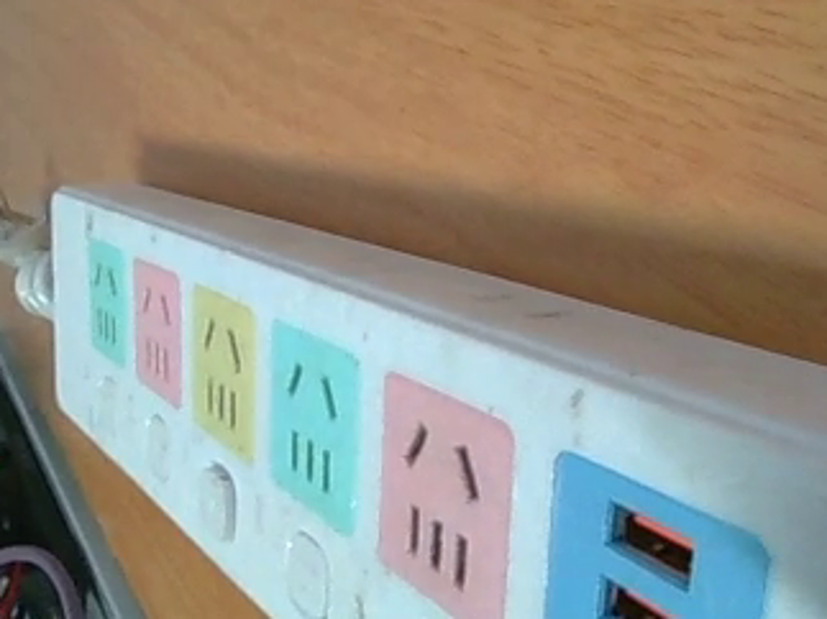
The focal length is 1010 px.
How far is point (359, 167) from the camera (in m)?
0.226
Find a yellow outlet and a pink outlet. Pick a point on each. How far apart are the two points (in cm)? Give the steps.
Yellow outlet: at (226, 331), depth ≈ 21.8 cm
Pink outlet: at (449, 454), depth ≈ 15.1 cm
Gap across the image ≈ 4.8 cm
Depth gap = 21.8 − 15.1 = 6.7 cm
Distance = √(gap across the image² + depth gap²) = √(4.8² + 6.7²) = 8.2 cm
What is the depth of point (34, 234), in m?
0.440
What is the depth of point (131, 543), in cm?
39.3
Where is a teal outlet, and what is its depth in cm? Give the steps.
Location: (311, 372)
Opposite edges: (311, 506), (317, 337)
Span in pixels = √((317 − 311)² + (506 − 337)²) = 169 px
True span ≈ 3.3 cm
Depth = focal length × true span / span in pixels = 1010 × 3.3 / 169 = 19.7 cm
